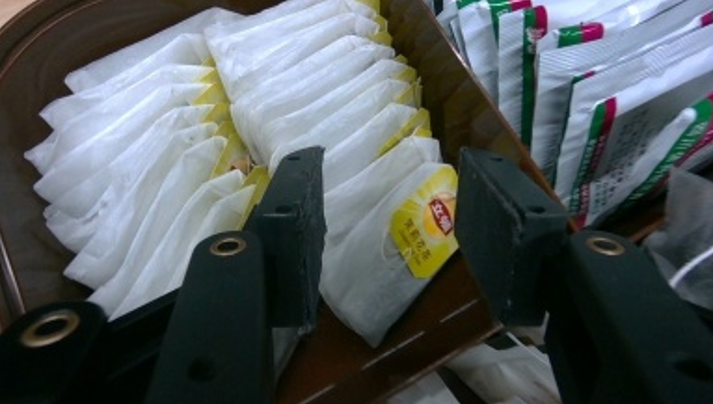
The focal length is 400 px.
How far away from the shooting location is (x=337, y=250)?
118 millimetres

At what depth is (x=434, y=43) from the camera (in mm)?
127

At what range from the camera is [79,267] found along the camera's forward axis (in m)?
0.11

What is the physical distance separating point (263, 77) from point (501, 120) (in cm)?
7.3

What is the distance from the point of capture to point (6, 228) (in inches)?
3.64

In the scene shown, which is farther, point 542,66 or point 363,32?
point 363,32

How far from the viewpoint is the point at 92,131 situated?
0.380 ft

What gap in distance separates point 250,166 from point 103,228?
0.144ft

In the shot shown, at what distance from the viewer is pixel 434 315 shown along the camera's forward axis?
124 mm

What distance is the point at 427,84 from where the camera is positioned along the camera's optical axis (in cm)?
13.9

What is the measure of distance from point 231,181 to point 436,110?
0.07m

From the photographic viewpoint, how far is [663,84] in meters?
0.12

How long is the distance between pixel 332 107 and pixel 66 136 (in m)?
0.08

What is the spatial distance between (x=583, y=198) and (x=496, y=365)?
0.07 m

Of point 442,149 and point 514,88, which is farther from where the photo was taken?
point 442,149

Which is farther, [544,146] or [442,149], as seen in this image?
[442,149]

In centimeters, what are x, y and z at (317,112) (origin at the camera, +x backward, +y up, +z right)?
(-12.3, 2.7, -1.2)

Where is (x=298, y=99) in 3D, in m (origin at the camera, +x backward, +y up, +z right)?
(-0.123, 0.032, -0.018)

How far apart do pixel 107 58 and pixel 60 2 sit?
1.8cm

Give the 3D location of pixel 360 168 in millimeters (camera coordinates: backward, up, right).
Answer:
(-123, 10, 1)

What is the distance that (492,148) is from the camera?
0.12 metres
